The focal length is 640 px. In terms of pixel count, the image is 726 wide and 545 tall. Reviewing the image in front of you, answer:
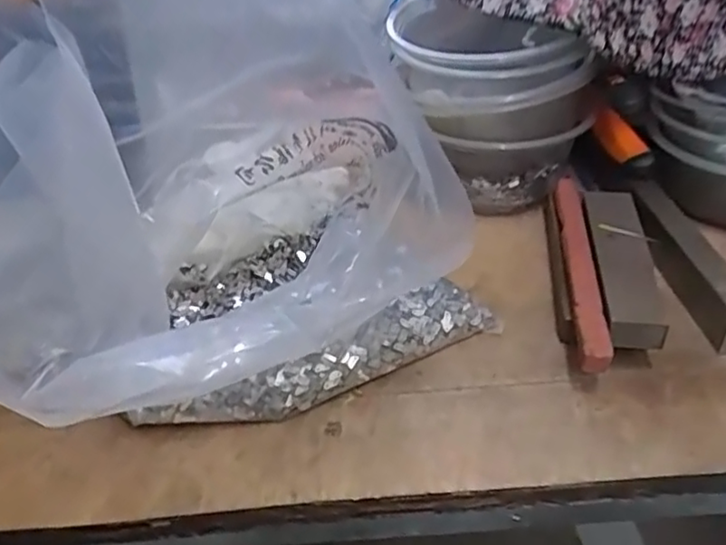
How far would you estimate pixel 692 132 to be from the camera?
0.336 metres

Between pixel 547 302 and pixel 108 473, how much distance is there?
222 millimetres

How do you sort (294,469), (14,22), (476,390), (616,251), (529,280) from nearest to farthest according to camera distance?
1. (294,469)
2. (476,390)
3. (616,251)
4. (529,280)
5. (14,22)

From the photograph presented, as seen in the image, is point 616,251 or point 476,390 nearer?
point 476,390

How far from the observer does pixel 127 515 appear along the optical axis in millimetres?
245

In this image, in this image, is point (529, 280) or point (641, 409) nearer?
point (641, 409)

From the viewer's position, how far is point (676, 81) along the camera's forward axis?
1.182ft

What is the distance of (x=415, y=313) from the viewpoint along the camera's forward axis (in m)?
0.298

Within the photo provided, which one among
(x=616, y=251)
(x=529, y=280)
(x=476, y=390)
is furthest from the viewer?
(x=529, y=280)

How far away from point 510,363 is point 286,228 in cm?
14.5

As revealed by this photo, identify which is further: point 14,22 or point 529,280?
point 14,22

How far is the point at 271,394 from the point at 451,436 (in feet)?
0.257

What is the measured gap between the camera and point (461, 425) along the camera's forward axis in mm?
270

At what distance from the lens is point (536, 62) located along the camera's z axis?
1.014 feet

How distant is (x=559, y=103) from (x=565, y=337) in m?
0.121

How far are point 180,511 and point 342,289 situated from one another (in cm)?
10.8

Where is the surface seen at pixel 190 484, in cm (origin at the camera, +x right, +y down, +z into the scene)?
(-6.9, 8.5, 25.4)

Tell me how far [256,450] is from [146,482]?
0.045 m

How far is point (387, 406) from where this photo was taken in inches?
10.99

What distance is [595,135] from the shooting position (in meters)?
0.366

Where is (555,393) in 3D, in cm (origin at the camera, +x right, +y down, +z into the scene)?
(8.5, 5.4, 28.2)

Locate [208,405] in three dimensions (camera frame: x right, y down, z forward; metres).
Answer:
(-0.066, 0.057, 0.273)

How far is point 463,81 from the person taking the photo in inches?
12.75
